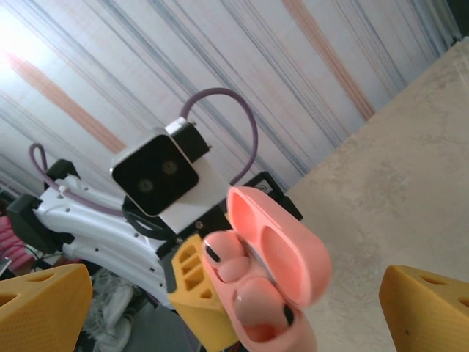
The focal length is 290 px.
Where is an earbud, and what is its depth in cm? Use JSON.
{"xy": [259, 304], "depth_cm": 8.7}
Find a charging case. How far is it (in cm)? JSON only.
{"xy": [289, 256], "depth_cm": 8.7}
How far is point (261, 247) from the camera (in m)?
0.103
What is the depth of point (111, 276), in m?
0.852
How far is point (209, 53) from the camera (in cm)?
65.6
